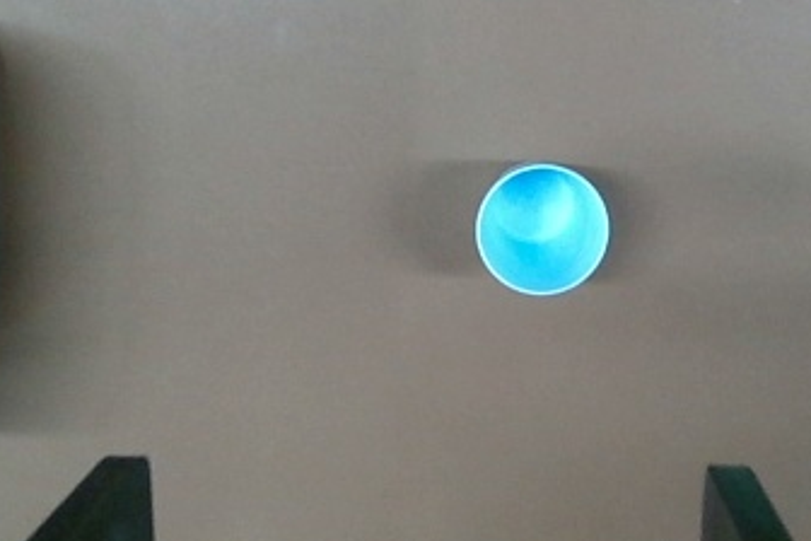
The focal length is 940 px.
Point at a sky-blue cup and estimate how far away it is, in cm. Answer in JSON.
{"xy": [541, 223], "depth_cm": 61.5}
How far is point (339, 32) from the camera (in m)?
0.608
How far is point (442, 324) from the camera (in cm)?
63.9
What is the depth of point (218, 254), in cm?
62.9
